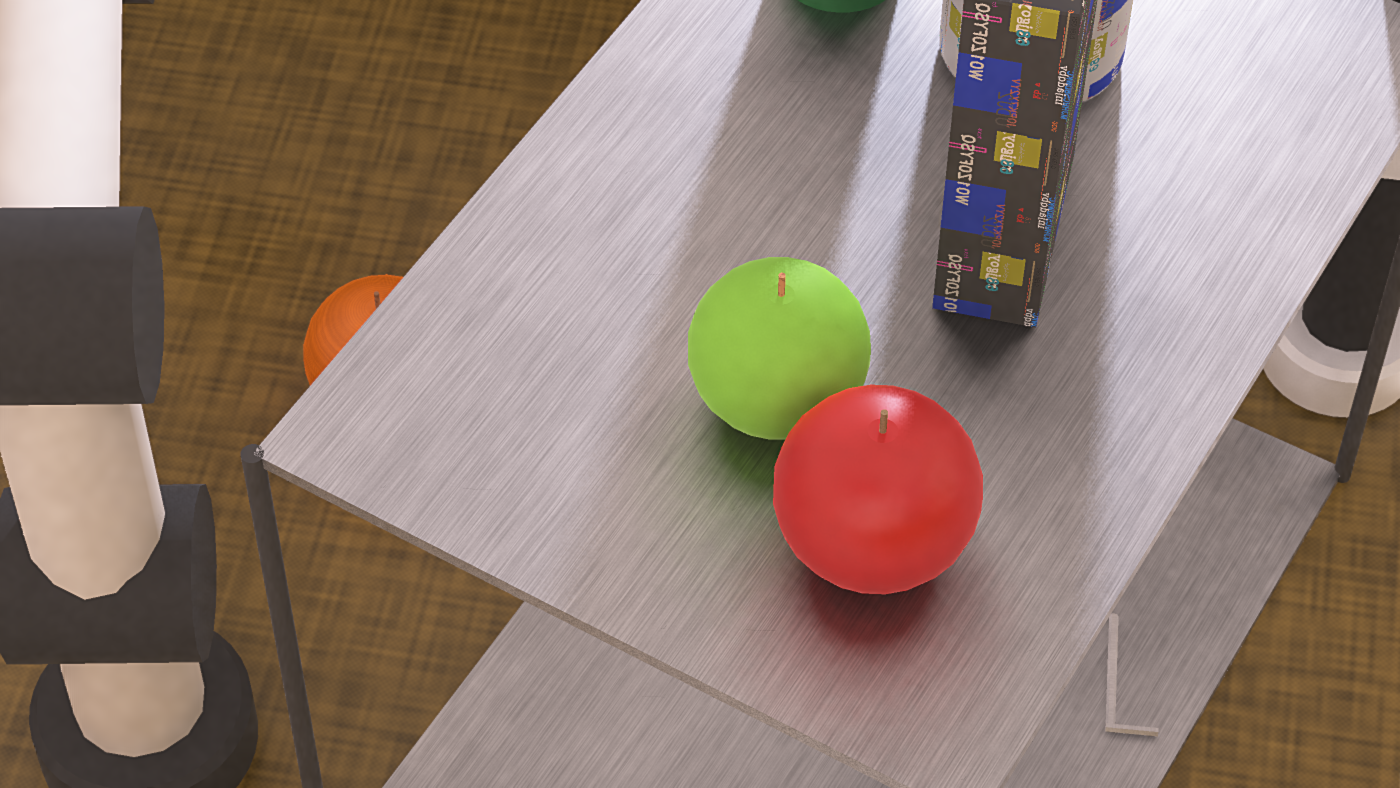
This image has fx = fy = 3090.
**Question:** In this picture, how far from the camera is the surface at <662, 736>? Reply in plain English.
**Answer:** The surface at <662, 736> appears at a camera distance of 1.39m.

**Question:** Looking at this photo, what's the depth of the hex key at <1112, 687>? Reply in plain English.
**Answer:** By my estimate, the hex key at <1112, 687> is 1.40m from the camera.

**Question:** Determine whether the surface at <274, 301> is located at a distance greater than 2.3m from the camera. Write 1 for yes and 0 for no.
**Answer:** 0

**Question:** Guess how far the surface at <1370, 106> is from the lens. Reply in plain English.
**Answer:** The estimated depth of the surface at <1370, 106> from the camera is 1.22m.

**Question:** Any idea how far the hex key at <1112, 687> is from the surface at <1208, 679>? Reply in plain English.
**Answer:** Between the hex key at <1112, 687> and the surface at <1208, 679>, the distance is 0.05m.

